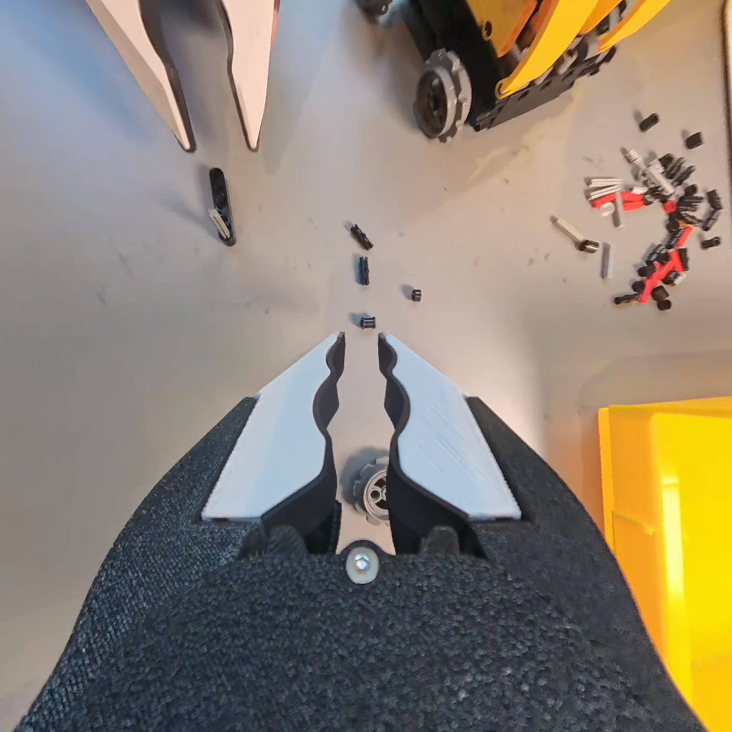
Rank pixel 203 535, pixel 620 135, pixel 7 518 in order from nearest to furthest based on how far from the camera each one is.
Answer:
pixel 203 535 < pixel 7 518 < pixel 620 135

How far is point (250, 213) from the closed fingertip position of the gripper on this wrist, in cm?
10.1

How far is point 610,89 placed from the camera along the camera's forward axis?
0.697 ft

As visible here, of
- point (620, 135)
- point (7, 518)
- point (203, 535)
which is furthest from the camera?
point (620, 135)

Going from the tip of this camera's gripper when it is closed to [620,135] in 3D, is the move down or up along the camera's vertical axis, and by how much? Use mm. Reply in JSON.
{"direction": "up", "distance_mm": 146}

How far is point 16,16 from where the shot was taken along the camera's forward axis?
0.157 m

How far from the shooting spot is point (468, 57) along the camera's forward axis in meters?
0.167

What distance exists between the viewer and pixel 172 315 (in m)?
0.168

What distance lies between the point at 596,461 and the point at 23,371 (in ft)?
1.123

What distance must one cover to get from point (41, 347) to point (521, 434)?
27.8 centimetres

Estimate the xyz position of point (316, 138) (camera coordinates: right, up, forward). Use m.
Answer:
(-0.029, 0.134, 0.181)

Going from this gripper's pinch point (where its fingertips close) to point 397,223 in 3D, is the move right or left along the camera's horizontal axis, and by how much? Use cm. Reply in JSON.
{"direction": "right", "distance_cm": 1.9}

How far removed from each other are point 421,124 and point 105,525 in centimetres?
28.9

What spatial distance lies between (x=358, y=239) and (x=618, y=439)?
0.619 ft

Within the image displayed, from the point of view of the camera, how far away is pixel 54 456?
159 mm

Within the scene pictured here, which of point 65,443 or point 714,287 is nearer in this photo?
point 65,443

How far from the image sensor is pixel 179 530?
0.197 feet

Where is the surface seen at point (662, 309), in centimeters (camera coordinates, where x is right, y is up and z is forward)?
(20.8, 4.0, 21.5)

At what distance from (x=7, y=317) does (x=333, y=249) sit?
170 millimetres

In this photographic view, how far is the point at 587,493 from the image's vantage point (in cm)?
20.8

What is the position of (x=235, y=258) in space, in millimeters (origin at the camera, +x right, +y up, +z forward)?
(-74, 61, 174)

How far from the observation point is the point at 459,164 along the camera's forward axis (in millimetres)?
195

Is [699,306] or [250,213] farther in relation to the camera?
[699,306]

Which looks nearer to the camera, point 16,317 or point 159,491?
point 159,491

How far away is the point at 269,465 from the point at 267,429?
12 mm

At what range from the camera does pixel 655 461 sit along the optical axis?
15.6cm

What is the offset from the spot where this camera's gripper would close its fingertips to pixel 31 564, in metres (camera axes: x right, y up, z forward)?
(-0.171, -0.116, 0.004)
